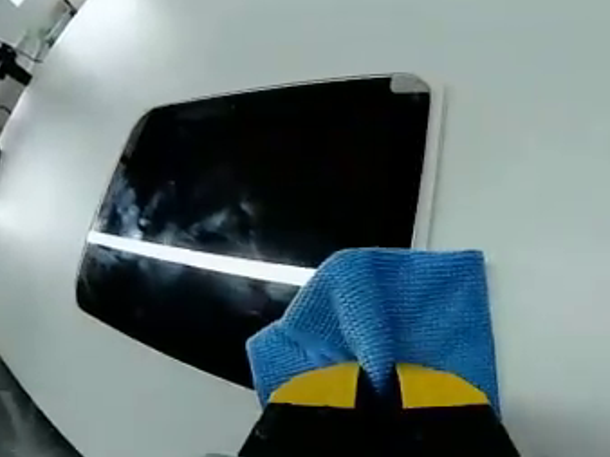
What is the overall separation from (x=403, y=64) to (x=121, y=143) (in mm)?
227

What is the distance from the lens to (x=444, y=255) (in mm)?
114

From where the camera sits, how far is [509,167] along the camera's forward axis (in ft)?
0.460

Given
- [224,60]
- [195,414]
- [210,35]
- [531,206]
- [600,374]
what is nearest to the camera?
[600,374]

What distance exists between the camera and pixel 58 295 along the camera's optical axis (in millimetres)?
255

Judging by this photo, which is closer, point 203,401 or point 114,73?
point 203,401

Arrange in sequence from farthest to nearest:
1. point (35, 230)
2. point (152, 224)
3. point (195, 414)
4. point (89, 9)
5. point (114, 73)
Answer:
point (89, 9) → point (114, 73) → point (35, 230) → point (152, 224) → point (195, 414)

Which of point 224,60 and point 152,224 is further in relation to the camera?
point 224,60

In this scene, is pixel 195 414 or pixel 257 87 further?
pixel 257 87

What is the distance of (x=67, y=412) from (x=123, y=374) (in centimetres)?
8.1

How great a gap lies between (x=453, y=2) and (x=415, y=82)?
73mm

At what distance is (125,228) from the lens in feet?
0.759

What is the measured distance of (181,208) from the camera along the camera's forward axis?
0.693ft

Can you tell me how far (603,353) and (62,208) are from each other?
1.277ft

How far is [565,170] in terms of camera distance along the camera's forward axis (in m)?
0.128

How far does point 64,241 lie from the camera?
277 millimetres

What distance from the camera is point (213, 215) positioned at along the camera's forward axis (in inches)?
7.76

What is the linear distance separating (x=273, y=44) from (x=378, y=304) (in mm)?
203

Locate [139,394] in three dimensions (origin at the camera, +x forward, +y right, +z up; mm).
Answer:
(185, -95, -94)

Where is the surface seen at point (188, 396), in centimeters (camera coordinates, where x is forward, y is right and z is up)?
(17.1, -6.0, -8.4)

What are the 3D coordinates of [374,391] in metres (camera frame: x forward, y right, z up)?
(0.102, 0.019, -0.048)

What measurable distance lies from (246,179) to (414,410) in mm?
144

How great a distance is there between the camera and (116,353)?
8.01 inches
